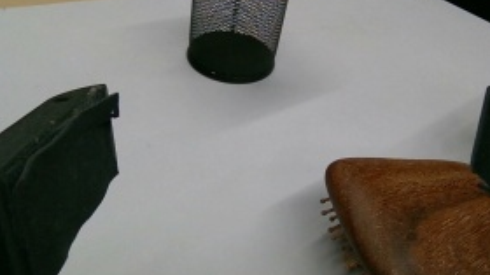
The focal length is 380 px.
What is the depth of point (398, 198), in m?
0.204
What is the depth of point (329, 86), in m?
0.359
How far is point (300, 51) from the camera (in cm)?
40.1
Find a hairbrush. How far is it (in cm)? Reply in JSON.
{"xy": [443, 253], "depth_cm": 18.2}
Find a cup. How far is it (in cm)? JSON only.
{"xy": [237, 25], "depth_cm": 30.0}
